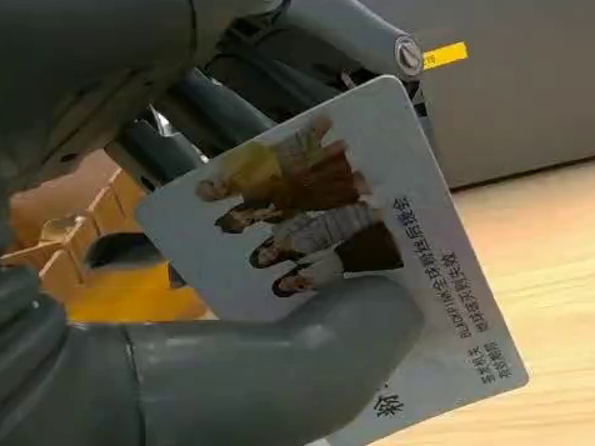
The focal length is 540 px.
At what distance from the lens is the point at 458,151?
0.430 m

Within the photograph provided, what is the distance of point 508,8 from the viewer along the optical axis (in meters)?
0.380

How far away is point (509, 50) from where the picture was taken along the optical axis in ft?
1.279

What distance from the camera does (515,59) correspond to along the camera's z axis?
1.280ft

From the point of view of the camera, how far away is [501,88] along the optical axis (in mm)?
401
